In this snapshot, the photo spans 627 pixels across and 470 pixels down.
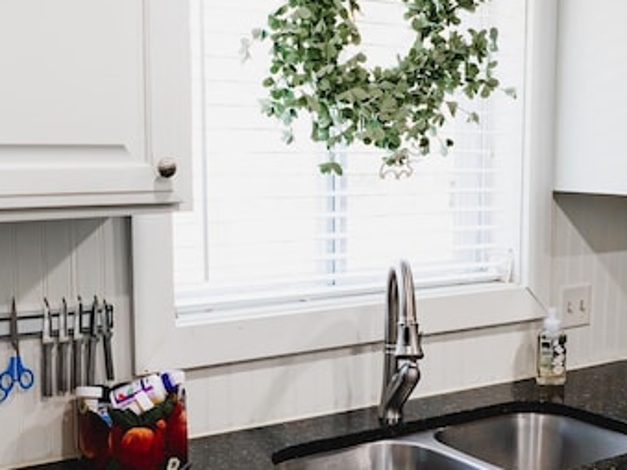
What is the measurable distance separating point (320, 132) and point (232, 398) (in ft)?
1.77

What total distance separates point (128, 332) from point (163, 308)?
2.9 inches

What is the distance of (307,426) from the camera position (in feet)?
6.32

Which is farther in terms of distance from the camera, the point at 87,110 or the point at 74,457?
the point at 74,457

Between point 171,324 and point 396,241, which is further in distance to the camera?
point 396,241

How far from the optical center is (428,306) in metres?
2.11

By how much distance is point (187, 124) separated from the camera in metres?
1.48

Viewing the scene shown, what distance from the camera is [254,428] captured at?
1.92 metres

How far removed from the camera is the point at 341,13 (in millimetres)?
1851

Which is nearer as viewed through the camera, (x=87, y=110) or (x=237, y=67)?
(x=87, y=110)

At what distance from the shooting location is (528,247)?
2.28 metres

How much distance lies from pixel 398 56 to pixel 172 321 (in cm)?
69

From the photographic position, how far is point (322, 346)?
1986 mm

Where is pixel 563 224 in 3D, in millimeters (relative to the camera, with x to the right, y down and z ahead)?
(601, -25, 2339)

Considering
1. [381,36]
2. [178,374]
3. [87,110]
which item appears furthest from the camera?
[381,36]

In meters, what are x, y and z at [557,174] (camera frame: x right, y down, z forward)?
(0.58, -0.14, 2.30)

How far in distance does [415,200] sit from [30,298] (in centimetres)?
87

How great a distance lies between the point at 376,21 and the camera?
205cm

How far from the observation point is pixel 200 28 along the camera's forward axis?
6.02ft

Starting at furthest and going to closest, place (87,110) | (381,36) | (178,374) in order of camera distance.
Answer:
(381,36), (178,374), (87,110)

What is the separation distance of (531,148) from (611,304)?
1.59 feet

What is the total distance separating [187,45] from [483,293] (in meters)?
1.00

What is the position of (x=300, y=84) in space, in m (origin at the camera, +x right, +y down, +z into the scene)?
(-0.02, -0.28, 1.86)
